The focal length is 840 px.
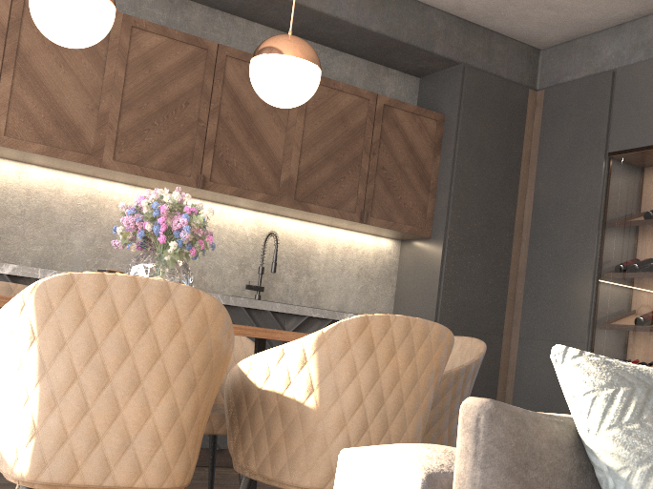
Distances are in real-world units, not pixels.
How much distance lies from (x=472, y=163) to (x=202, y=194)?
6.12 ft

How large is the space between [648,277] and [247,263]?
2.48 m

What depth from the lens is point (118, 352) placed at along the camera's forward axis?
1.69m

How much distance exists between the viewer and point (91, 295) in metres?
1.67

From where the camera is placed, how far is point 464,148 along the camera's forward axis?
18.8ft

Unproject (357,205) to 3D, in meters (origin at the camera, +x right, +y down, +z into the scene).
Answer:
(0.20, -0.25, 5.45)

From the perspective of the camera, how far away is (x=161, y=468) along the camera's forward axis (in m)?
1.75

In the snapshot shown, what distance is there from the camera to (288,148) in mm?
5212

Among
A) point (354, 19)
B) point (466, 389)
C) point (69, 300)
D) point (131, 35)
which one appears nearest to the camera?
point (69, 300)

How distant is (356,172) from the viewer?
215 inches

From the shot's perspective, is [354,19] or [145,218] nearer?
[145,218]

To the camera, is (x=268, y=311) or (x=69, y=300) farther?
(x=268, y=311)

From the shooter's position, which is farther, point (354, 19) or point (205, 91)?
point (354, 19)

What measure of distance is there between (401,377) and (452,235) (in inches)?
145

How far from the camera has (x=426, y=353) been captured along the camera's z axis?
6.80ft

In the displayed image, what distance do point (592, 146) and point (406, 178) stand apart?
4.06ft

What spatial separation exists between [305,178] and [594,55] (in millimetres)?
2153

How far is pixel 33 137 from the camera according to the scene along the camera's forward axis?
4459mm

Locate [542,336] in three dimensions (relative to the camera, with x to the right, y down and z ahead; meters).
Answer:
(1.46, 0.62, 5.61)

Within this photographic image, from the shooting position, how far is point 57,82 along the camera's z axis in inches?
179

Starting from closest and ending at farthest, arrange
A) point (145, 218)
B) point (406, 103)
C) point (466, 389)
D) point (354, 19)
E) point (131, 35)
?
point (145, 218) < point (466, 389) < point (131, 35) < point (354, 19) < point (406, 103)

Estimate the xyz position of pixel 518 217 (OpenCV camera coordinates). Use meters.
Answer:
(1.36, -0.19, 5.95)

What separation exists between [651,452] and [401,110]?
4.70 m
